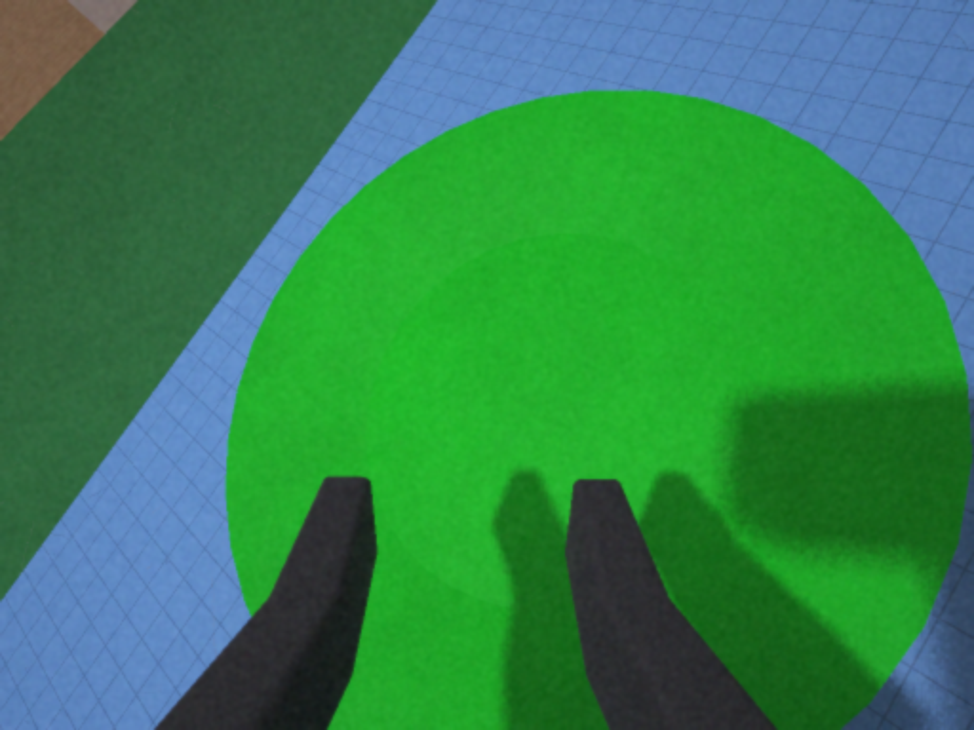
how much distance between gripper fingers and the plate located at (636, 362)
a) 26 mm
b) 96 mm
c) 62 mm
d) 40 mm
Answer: b
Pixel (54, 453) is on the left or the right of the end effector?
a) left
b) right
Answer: a
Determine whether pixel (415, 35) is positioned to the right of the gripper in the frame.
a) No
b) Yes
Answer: a
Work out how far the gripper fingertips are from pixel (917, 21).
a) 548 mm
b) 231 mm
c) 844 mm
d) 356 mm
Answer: b
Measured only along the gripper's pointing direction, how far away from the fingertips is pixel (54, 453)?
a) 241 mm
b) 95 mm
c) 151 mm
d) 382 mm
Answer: c
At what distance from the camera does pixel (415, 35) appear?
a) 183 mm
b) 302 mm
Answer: b
